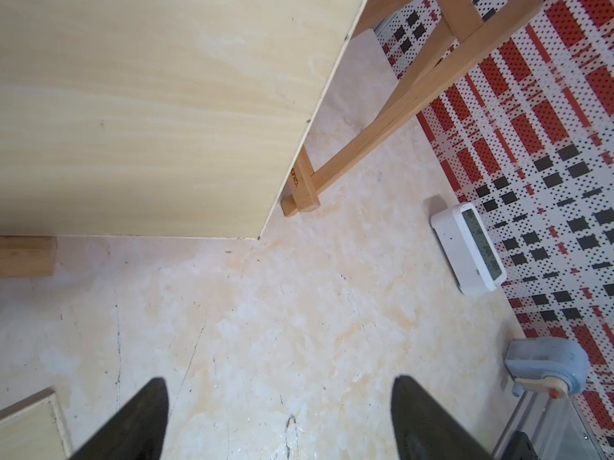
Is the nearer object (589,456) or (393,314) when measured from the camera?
(393,314)

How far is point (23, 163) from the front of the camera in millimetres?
138

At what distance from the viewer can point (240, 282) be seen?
291mm

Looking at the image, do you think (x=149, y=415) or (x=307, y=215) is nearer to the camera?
(x=149, y=415)

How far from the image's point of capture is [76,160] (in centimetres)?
14.8

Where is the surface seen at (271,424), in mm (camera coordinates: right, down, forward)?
(-34, 169, 264)

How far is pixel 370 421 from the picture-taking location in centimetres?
32.5

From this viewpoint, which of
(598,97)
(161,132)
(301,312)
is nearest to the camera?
(161,132)

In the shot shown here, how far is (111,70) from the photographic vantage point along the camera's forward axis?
0.129 m

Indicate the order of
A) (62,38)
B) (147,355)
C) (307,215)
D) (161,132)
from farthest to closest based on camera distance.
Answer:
(307,215), (147,355), (161,132), (62,38)

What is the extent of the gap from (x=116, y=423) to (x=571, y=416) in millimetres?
775

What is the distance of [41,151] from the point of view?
0.138 metres

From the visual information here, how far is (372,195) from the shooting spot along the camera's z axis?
45.5cm

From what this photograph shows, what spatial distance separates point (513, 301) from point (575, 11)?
472 mm

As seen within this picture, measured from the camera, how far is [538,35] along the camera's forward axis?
501 millimetres

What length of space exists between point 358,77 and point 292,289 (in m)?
0.411

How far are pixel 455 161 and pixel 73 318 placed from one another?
0.679 m

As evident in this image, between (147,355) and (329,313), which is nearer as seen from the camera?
(147,355)

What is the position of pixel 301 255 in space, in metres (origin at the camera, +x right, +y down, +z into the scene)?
(-0.008, 0.029, 0.344)

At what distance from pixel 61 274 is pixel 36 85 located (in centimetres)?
14.8

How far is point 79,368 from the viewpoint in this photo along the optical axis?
198 mm

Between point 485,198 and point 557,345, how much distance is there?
0.265 meters

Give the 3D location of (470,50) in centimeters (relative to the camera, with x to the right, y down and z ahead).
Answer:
(13.3, -13.9, 25.2)
